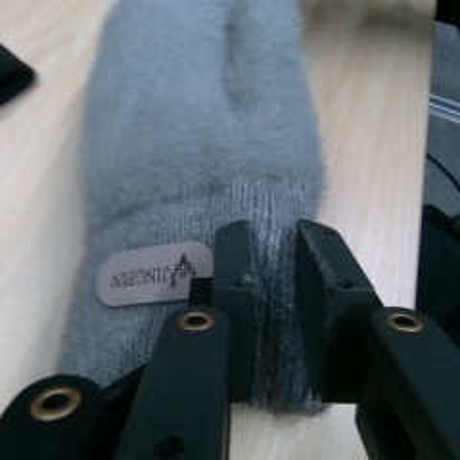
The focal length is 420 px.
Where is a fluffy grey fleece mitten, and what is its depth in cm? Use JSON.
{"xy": [202, 160], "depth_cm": 14.2}
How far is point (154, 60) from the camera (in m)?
0.17
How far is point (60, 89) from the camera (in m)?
0.24
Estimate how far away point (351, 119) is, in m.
0.27
